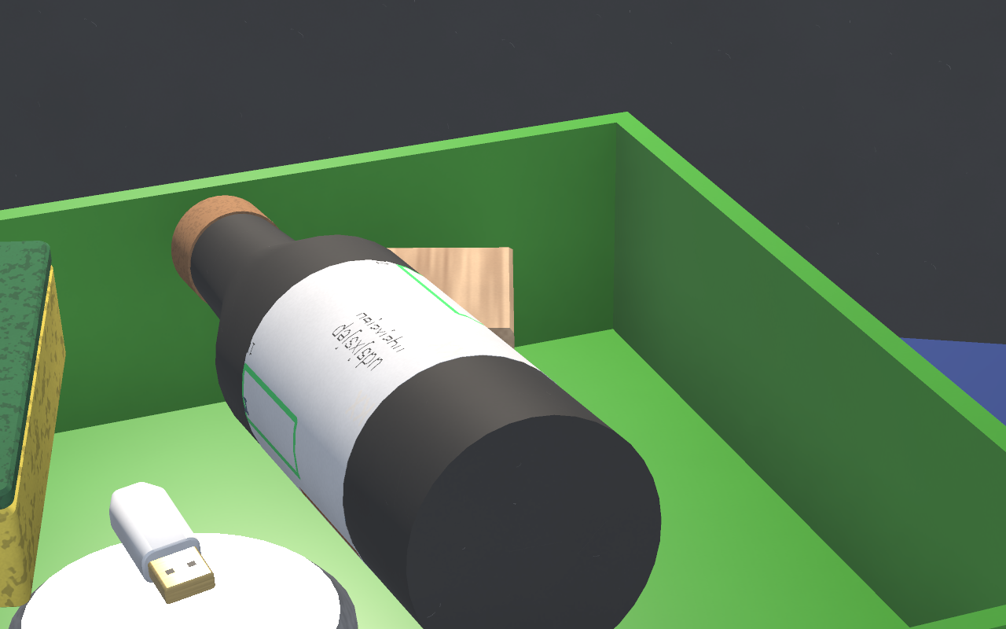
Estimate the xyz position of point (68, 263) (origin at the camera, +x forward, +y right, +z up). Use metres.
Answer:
(0.776, -0.127, 0.015)

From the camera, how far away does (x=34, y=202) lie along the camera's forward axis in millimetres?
1158

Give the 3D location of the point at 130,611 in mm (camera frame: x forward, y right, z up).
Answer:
(645, -90, -72)

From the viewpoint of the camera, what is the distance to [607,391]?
0.82 m

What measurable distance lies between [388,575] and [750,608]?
16.3cm

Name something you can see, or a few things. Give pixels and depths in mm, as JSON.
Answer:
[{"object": "plug", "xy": [159, 542], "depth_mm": 653}]

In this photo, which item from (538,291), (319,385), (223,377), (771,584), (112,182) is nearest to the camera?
(319,385)

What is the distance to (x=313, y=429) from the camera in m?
0.61

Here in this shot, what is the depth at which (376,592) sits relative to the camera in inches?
28.24

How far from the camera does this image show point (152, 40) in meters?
1.12

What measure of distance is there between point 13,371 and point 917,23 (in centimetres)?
51.0

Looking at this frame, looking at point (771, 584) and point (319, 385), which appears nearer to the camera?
point (319, 385)

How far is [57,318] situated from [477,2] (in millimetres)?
409

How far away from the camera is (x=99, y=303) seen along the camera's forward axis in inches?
30.93

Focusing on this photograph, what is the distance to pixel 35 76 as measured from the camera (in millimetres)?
1131

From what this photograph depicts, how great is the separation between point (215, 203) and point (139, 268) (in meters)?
0.04

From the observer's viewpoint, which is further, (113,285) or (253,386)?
(113,285)

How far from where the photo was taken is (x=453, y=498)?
1.839ft
